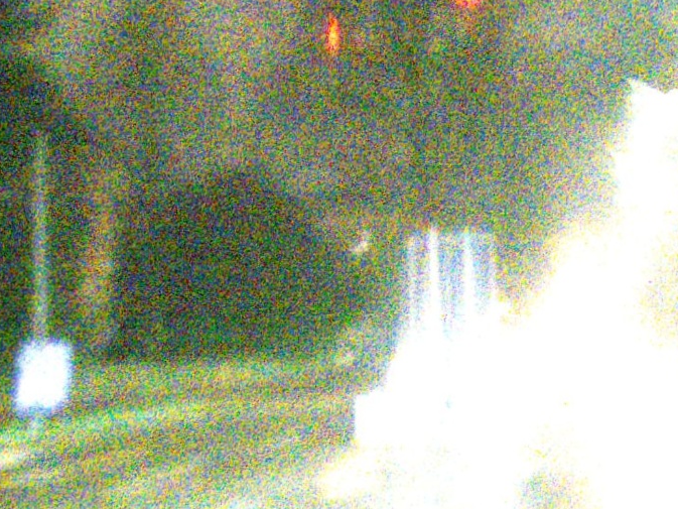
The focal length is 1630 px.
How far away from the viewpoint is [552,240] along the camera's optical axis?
982 inches

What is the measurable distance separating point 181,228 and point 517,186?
36.1 meters

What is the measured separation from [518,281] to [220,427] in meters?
6.54

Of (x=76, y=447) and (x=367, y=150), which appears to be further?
(x=367, y=150)

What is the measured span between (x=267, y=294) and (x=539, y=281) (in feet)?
108

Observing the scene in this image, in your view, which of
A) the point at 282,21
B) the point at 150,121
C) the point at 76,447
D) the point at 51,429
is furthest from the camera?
the point at 150,121

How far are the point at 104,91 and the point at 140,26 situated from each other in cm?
235

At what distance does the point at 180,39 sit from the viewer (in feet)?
186

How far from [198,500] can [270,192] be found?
46431 mm

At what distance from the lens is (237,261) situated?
57.8 meters

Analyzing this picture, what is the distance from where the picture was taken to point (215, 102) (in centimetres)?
5595

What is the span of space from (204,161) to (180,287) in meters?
5.88

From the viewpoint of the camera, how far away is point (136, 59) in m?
56.0

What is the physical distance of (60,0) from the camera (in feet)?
108

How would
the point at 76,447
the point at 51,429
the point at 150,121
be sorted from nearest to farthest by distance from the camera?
the point at 76,447 < the point at 51,429 < the point at 150,121

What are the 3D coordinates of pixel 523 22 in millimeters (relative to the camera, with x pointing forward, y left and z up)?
(42528, -4813, 5762)

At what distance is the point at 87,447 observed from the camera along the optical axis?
76.9 feet

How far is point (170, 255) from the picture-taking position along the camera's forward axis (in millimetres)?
58407

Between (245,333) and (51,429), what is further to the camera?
(245,333)

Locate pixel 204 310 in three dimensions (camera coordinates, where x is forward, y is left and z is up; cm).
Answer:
(5776, 462, -189)

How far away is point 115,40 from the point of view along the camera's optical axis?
55.0 metres

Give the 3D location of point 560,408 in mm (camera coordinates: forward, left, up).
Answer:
(24719, -3370, -2247)
